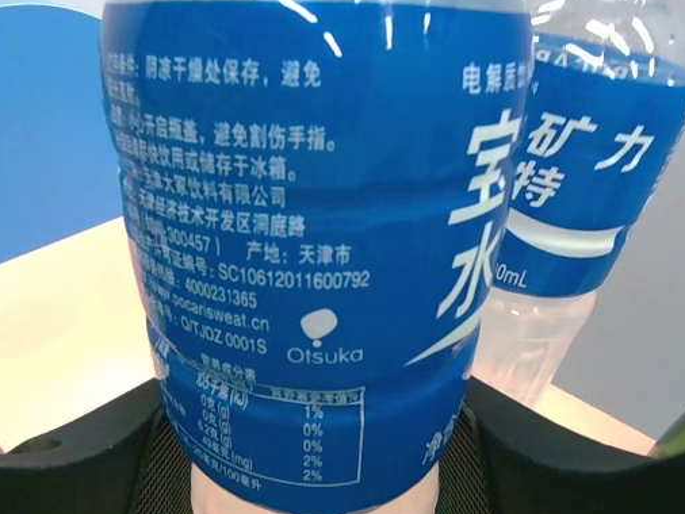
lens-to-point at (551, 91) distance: 5.6 in.
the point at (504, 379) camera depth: 7.5 in.
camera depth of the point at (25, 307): 10.6 in.
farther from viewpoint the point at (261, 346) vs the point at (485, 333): The point at (485, 333).
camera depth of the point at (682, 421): 6.1 in.
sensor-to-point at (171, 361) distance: 3.1 in.
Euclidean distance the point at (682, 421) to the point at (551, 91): 4.0 in.
